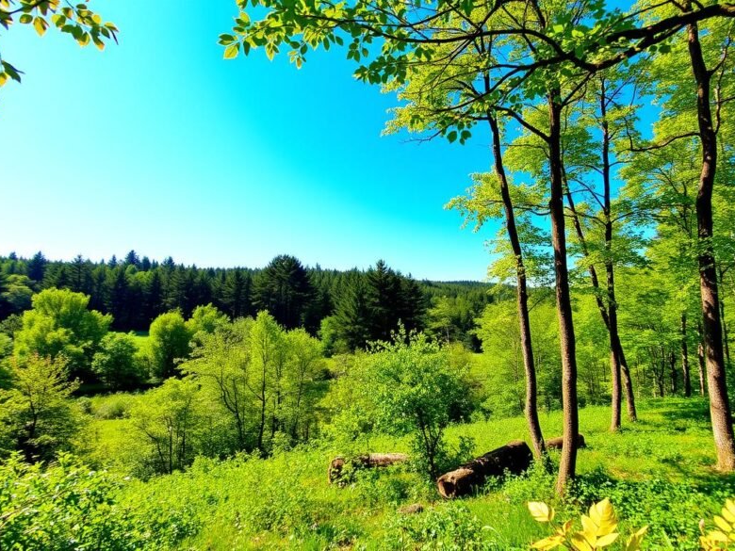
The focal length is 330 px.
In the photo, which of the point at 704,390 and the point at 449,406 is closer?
the point at 449,406

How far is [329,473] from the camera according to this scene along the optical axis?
12358 mm

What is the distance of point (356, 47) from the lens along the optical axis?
3111mm

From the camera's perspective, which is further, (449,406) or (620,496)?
(449,406)

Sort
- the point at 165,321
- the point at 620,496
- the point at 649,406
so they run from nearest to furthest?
the point at 620,496
the point at 649,406
the point at 165,321

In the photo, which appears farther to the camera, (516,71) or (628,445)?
(628,445)

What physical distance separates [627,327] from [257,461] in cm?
2038

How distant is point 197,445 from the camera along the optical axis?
27.8 m

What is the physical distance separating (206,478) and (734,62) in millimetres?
23784

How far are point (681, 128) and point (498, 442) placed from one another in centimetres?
1464

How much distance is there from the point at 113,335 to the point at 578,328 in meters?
68.4

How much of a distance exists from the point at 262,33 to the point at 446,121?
2.07 metres

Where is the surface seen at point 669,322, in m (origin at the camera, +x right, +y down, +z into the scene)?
(16.04, 2.50, 15.23)

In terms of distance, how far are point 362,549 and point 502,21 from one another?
1291 centimetres

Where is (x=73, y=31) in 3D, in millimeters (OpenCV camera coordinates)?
(-2074, -1763, 2707)

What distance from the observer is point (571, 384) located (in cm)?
668

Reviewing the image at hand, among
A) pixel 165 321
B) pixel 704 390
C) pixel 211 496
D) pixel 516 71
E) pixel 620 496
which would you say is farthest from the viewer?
pixel 165 321

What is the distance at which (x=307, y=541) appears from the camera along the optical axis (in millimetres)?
7325

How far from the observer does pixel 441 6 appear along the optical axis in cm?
295

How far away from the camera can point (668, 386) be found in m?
32.9

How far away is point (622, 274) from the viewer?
1293 centimetres

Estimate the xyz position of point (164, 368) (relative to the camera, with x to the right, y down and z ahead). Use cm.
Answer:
(-3029, 1437, 5564)

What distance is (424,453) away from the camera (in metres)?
10.7
